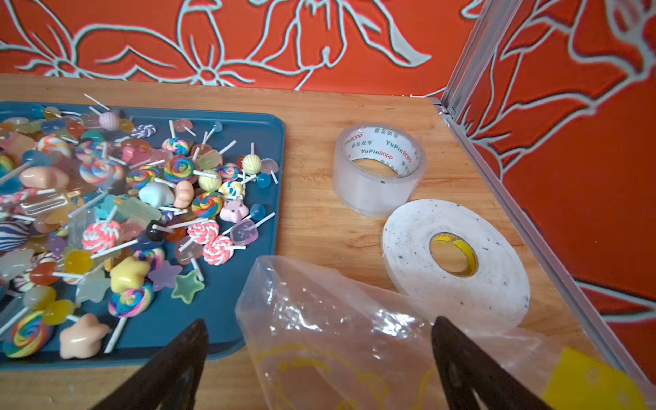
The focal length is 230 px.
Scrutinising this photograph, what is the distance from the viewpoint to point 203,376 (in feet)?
0.470

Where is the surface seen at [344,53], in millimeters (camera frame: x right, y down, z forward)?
(43, -251, 424)

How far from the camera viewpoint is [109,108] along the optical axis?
0.304 m

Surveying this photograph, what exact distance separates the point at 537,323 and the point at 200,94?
1.583 ft

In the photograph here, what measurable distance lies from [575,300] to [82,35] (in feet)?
2.457

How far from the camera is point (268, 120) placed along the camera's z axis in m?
0.321

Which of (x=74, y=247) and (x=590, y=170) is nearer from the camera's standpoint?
(x=74, y=247)

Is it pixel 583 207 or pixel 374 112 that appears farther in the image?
pixel 374 112

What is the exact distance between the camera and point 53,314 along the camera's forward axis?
151mm

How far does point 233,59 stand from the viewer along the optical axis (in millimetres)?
420

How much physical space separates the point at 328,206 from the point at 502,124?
1.005ft

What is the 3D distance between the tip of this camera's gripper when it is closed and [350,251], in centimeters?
11.5

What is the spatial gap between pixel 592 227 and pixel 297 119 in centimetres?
35.5

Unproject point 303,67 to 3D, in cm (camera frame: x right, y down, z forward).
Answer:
(-3.3, -23.3, 43.5)

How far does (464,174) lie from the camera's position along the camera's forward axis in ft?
0.983

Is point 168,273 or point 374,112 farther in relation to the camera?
point 374,112

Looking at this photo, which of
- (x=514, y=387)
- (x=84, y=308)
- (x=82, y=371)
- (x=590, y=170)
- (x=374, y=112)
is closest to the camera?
(x=514, y=387)

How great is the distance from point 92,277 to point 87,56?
1.444 feet

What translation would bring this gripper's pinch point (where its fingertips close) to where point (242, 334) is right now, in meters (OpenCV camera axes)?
(-0.054, 0.035, 0.061)

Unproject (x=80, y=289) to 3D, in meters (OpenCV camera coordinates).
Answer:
(-0.170, 0.060, 0.162)

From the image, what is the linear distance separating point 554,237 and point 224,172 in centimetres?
37.3

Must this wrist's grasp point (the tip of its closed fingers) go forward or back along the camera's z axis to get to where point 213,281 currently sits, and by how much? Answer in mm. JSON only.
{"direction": "forward", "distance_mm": 84}

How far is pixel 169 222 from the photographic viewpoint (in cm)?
19.1

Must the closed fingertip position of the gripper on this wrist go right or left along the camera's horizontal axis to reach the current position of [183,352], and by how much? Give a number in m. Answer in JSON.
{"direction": "left", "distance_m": 0.048}

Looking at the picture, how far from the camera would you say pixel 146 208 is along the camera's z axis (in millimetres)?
185

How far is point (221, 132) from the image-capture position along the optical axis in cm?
29.8

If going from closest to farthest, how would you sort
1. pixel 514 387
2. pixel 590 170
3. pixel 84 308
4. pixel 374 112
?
1. pixel 514 387
2. pixel 84 308
3. pixel 590 170
4. pixel 374 112
